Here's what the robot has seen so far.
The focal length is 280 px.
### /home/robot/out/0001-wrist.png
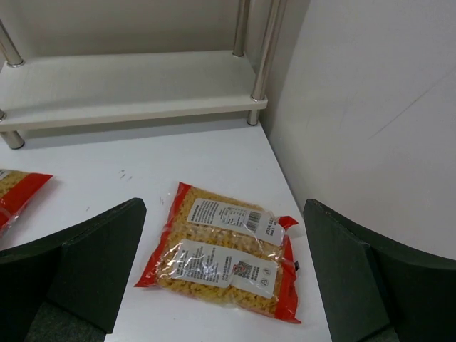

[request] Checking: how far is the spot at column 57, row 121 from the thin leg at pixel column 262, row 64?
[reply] 369 millimeters.
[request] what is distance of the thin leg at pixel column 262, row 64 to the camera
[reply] 500 millimeters.
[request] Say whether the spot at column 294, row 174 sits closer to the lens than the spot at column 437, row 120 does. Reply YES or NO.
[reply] NO.
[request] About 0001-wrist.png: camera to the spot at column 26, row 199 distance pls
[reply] 422 millimeters.
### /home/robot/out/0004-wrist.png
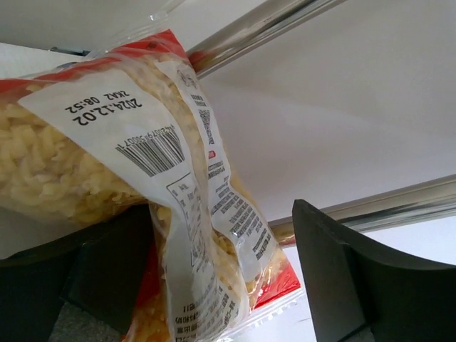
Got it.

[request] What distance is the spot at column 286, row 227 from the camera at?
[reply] 229 millimeters.
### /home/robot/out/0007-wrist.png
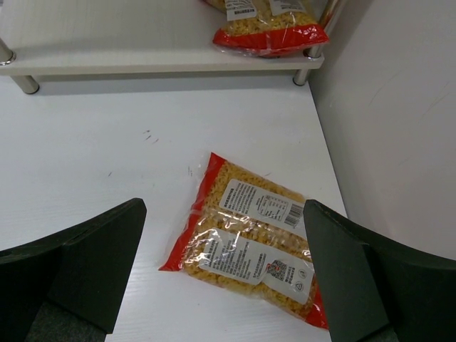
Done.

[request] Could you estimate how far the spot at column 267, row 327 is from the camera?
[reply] 356 millimeters.
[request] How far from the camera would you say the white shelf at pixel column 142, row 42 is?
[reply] 429 millimeters.
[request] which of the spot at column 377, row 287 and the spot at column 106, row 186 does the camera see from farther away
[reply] The spot at column 106, row 186.
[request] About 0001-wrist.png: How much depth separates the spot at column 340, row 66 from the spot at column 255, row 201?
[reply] 115 millimeters.
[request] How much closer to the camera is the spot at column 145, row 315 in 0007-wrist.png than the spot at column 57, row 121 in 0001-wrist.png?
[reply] 129 millimeters.
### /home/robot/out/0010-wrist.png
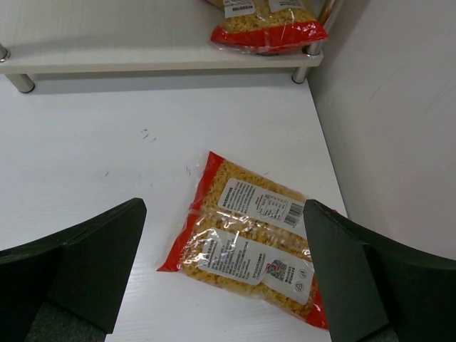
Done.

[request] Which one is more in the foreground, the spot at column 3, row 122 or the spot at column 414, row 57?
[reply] The spot at column 414, row 57.
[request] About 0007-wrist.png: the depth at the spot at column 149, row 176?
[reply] 416 millimeters.
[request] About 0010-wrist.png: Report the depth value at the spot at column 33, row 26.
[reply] 412 millimeters.
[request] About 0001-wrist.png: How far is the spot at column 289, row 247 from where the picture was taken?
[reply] 390 millimeters.
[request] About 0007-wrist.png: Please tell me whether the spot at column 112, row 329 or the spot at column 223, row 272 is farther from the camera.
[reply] The spot at column 223, row 272.
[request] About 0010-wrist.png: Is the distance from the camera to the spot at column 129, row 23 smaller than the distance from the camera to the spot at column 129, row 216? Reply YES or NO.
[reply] NO.
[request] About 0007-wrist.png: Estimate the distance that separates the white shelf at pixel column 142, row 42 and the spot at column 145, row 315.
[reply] 388 millimeters.
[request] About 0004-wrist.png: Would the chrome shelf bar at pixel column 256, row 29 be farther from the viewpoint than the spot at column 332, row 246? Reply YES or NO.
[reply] YES.
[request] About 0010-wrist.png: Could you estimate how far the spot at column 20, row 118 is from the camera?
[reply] 423 millimeters.
